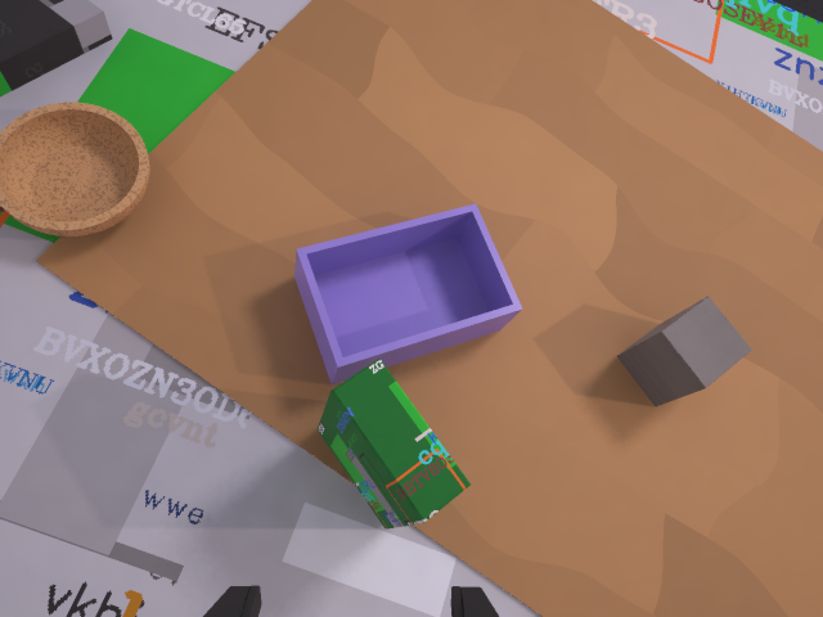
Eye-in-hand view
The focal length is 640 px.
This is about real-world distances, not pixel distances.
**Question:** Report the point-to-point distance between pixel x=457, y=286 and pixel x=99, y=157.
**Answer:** about 8 in

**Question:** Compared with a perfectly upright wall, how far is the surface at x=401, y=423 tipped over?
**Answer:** about 90 deg

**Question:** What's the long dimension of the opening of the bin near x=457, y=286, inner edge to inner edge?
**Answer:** about 3 in

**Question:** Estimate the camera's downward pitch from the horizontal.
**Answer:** about 67 deg

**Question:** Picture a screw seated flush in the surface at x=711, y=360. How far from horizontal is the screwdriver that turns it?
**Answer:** about 90 deg

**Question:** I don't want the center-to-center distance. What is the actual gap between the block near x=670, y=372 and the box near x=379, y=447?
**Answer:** about 5 in

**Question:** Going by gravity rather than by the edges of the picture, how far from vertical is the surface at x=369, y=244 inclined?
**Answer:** about 0 deg

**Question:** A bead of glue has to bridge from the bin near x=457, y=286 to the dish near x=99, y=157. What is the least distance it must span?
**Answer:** about 3 in

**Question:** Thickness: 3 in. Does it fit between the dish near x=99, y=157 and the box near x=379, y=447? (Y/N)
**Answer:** Y

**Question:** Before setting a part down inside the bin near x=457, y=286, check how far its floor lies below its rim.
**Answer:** about 1 in

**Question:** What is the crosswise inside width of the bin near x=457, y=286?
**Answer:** about 2 in

